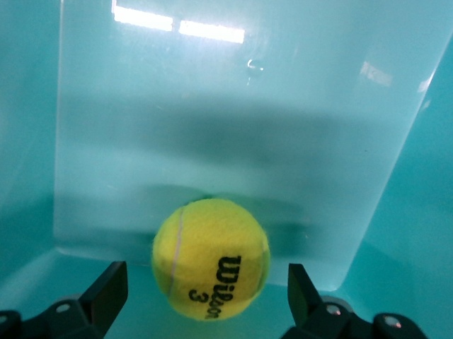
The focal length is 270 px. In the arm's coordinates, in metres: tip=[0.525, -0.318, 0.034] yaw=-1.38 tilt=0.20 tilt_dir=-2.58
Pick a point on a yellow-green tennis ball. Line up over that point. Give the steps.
Yellow-green tennis ball: pixel (211, 256)
Going straight down, the gripper lands at: (210, 270)
Offset right in the image ≈ 0.000 m
Offset up in the image ≈ 0.022 m
Image right, in the arm's axes = (cos(yaw), sin(yaw)) = (cos(-1.38), sin(-1.38)) = (0.190, -0.982)
Image up, in the arm's axes = (-sin(yaw), cos(yaw)) = (0.982, 0.190)
Move = offset right · image right + offset up · image up = 0.000 · (0.190, -0.982) + 0.022 · (0.982, 0.190) = (0.022, 0.004) m
New position = tip + move = (0.525, -0.318) + (0.022, 0.004) = (0.547, -0.314) m
Length of the move = √(0.022² + 0.004²) = 0.022 m
Lined up to begin with (within 0.02 m)? 0.022 ≥ 0.02, so no
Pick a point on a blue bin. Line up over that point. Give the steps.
Blue bin: pixel (301, 111)
Going straight down, the gripper lands at: (210, 270)
Offset right in the image ≈ 0.060 m
Offset up in the image ≈ 0.090 m
Image right, in the arm's axes = (cos(yaw), sin(yaw)) = (cos(-1.38), sin(-1.38)) = (0.190, -0.982)
Image up, in the arm's axes = (-sin(yaw), cos(yaw)) = (0.982, 0.190)
Move = offset right · image right + offset up · image up = 0.060 · (0.190, -0.982) + 0.090 · (0.982, 0.190) = (0.100, -0.042) m
New position = tip + move = (0.525, -0.318) + (0.100, -0.042) = (0.625, -0.360) m
Length of the move = √(0.100² + (-0.042)²) = 0.108 m
Lined up to begin with (within 0.02 m)? 0.108 ≥ 0.02, so no
